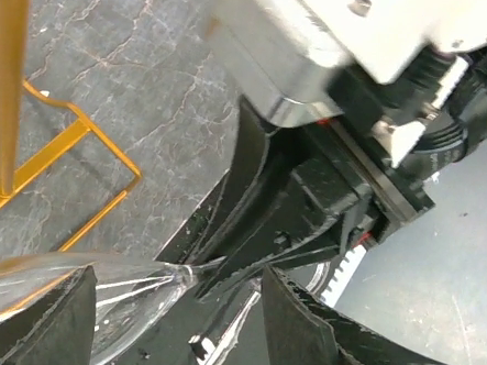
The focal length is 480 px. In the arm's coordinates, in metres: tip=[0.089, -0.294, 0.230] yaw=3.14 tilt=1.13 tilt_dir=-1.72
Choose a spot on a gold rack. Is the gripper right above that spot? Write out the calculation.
Gold rack: at (31, 172)
Spot straight below the gripper: (133, 295)
Offset right in the image ≈ -0.048 m
Offset up in the image ≈ 0.087 m
Image right, in the arm's axes = (cos(yaw), sin(yaw)) = (cos(3.14), sin(3.14)) = (-1.000, 0.002)
Image up, in the arm's axes = (-sin(yaw), cos(yaw)) = (-0.002, -1.000)
Move = offset right × image right + offset up × image up = -0.048 × (-1.000, 0.002) + 0.087 × (-0.002, -1.000) = (0.048, -0.087) m
New position = tip + move = (0.089, -0.294) + (0.048, -0.087) = (0.137, -0.381) m
Length of the move = √(0.048² + (-0.087)²) = 0.099 m
Lined up (within 0.02 m)? 0.099 ≥ 0.02, so no
